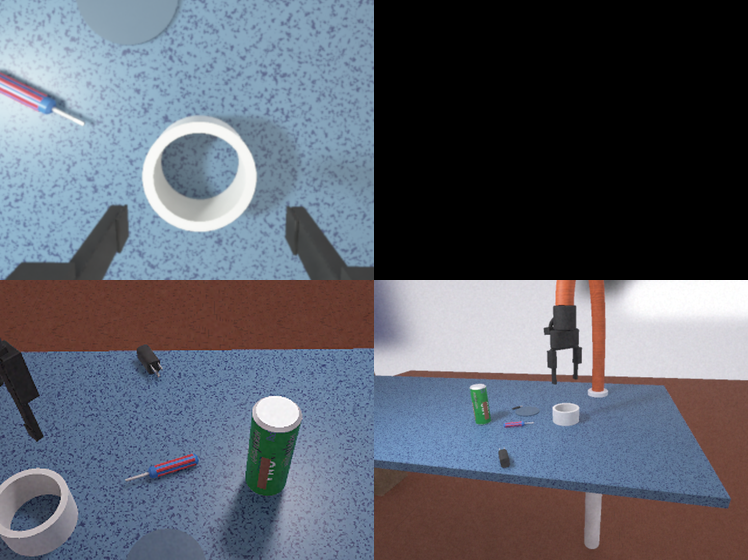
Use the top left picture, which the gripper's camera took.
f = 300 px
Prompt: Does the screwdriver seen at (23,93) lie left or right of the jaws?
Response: Left.

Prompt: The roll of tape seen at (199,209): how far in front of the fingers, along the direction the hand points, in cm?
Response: 11.5 centimeters.

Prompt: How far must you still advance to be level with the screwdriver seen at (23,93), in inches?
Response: 4.8 inches.

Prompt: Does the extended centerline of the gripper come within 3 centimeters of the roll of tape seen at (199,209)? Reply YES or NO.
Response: NO.

